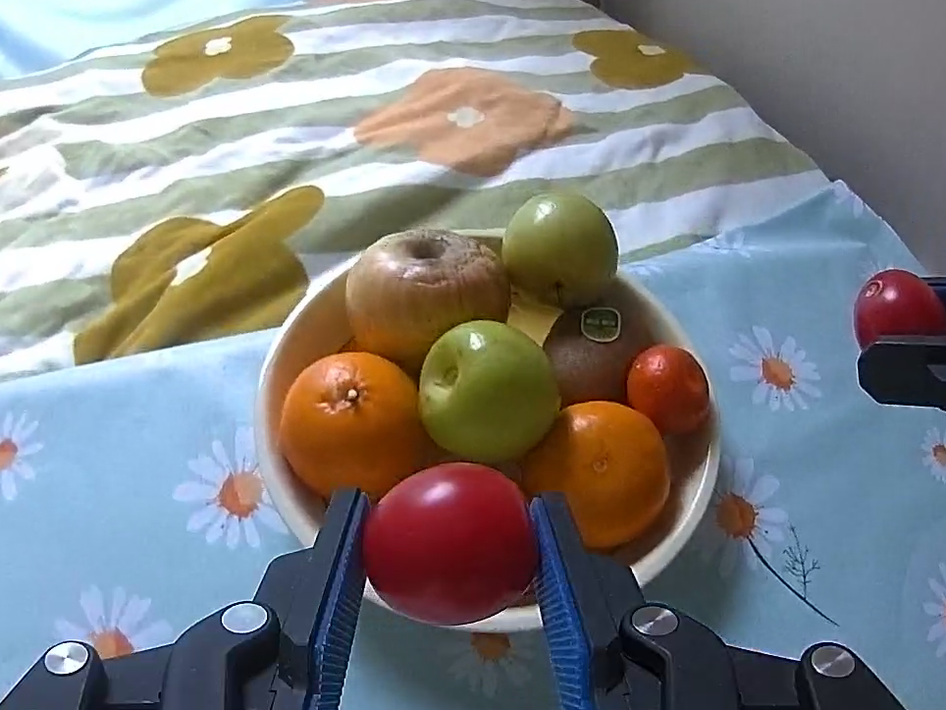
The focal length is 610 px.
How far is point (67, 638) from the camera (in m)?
0.206
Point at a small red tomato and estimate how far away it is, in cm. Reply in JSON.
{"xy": [894, 302], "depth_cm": 13.1}
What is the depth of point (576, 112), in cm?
78.9
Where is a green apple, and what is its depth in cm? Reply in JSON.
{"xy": [485, 396], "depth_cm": 21.0}
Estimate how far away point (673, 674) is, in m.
0.066
